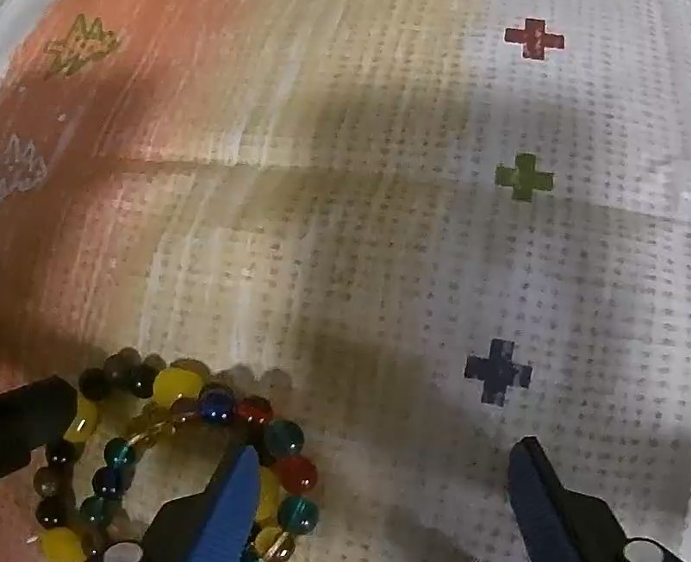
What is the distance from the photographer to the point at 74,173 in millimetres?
173

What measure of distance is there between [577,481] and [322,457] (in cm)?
6.2

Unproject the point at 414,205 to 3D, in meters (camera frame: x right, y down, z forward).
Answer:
(0.019, -0.021, 0.143)

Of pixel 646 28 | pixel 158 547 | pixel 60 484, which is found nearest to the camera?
pixel 158 547

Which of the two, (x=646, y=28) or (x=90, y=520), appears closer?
(x=90, y=520)

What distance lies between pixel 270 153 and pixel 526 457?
11.3cm

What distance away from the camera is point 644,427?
0.360ft

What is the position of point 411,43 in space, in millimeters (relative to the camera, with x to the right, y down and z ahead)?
(21, -81, 167)

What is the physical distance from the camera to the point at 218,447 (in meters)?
0.129

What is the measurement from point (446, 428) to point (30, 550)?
12.9 cm

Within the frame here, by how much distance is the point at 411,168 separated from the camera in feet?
0.486

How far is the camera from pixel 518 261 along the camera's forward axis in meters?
0.132

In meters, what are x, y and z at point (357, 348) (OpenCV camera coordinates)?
(0.003, 0.017, 0.132)

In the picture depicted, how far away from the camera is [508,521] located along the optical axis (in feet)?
0.358

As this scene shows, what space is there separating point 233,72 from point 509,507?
0.163m

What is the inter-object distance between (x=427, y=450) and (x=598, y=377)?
4.5 centimetres

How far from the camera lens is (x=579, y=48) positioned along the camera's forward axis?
0.507 ft

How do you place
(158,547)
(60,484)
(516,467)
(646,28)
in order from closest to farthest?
(158,547) → (516,467) → (60,484) → (646,28)

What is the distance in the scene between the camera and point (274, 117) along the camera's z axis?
16.4 centimetres

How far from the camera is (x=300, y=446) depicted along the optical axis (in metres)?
0.121

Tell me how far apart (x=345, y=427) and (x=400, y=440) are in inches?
0.54

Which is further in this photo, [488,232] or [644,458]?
[488,232]

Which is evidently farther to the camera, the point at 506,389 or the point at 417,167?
the point at 417,167
